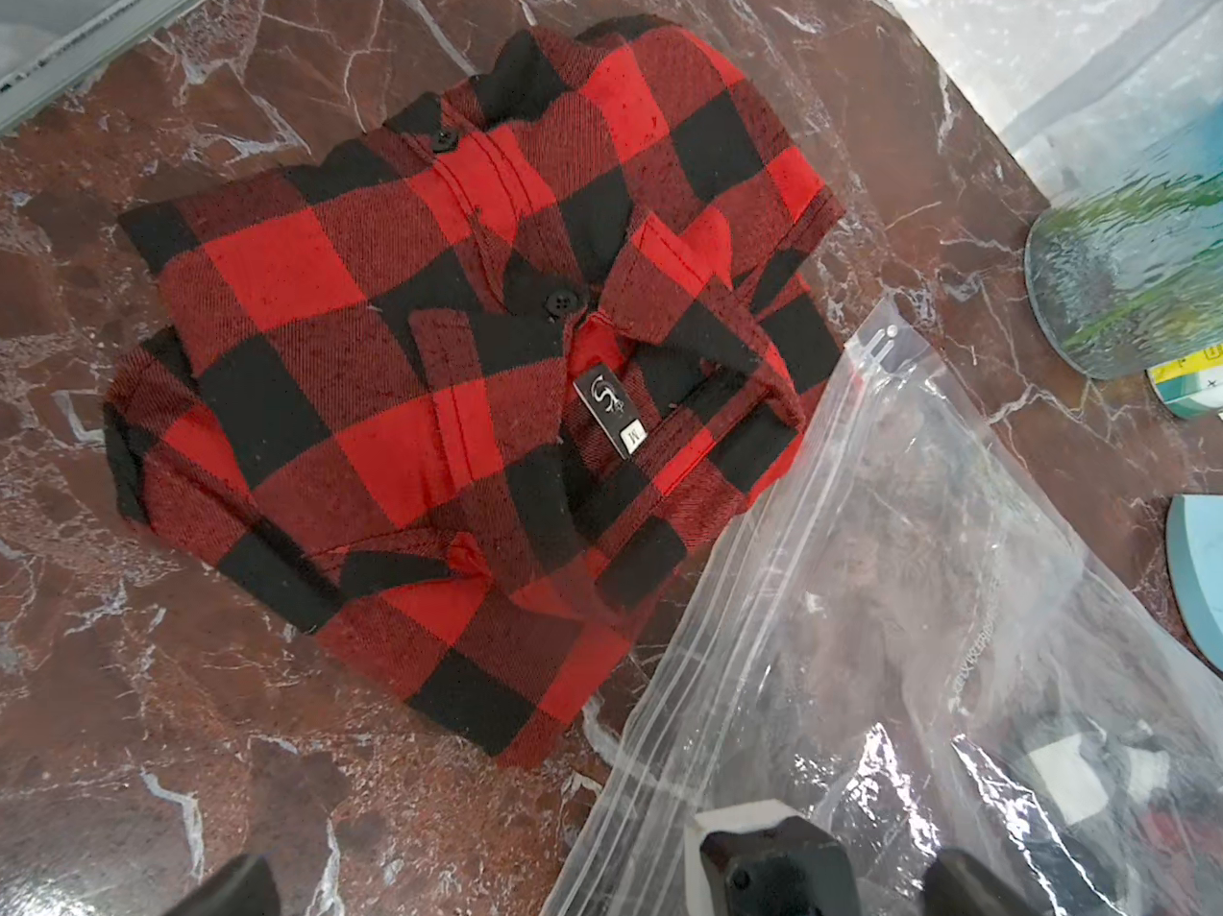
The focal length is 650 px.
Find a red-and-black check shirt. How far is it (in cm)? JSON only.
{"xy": [355, 437], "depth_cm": 22.6}
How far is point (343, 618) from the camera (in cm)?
22.8
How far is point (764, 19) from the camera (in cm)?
38.8
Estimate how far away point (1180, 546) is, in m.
0.45
